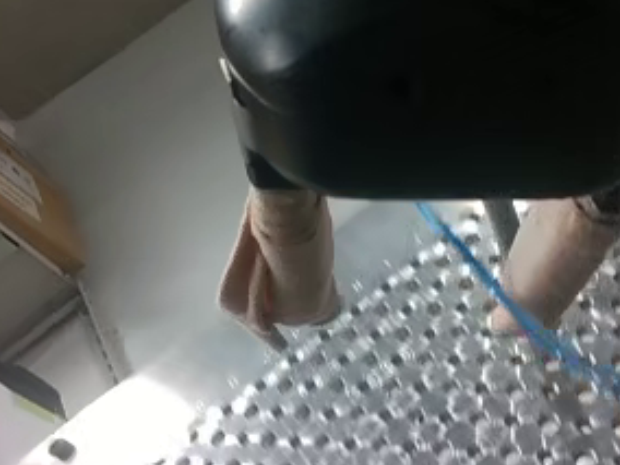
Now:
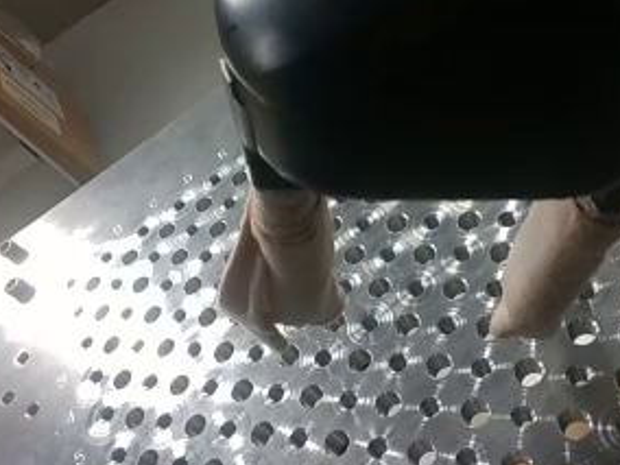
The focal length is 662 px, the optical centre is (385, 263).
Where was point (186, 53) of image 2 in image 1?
[164, 132]
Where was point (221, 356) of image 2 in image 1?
out of view
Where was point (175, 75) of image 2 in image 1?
[153, 154]
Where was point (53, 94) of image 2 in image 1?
[31, 178]
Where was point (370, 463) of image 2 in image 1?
out of view
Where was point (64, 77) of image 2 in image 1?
[39, 155]
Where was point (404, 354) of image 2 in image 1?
out of view
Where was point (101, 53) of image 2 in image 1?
[77, 130]
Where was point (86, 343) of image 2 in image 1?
out of view
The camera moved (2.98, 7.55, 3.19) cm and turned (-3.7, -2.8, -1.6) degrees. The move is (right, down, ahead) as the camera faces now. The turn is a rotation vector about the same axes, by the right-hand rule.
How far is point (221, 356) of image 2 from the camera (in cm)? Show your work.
In image 1: out of view, so can't triangulate
Depth ≈ 24.5 cm
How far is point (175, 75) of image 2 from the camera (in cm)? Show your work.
In image 1: (153, 154)
Lens distortion: small
With the camera's turn undone = (153, 154) rotated by (3.7, 2.8, 1.6) degrees = (190, 106)
Disparity in y = 106 - 75 = 31 px
Pixels from centre = 106 - 263 = -157 px
Depth = (focal length · move down - pixels from centre · move ahead) / disparity = (662 · 7.55 - (-157) · 3.19) / 31 = (4998.1 - (-500.83)) / 31 = 5498.93 / 31 = 177.4 cm
